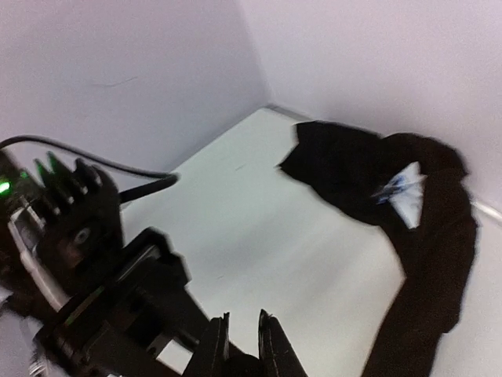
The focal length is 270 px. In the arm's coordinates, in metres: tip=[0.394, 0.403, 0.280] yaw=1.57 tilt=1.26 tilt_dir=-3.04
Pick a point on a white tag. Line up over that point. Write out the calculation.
White tag: pixel (406, 200)
Spot straight below the gripper: (308, 375)
Error right in the image ≈ 0.192 m
Error up in the image ≈ 0.219 m
Image right, in the arm's axes = (cos(yaw), sin(yaw)) = (cos(1.57), sin(1.57)) = (0.001, 1.000)
Image up, in the arm's axes = (-sin(yaw), cos(yaw)) = (-1.000, 0.001)
Move = error right * image right + error up * image up = 0.192 * (0.001, 1.000) + 0.219 * (-1.000, 0.001) = (-0.219, 0.192) m
Goal = tip + move = (0.394, 0.403) + (-0.219, 0.192) = (0.175, 0.595) m
Length of the move = sqrt((-0.219)^2 + 0.192^2) = 0.291 m
Lined up to begin with (within 0.02 m)? 0.291 >= 0.02, so no
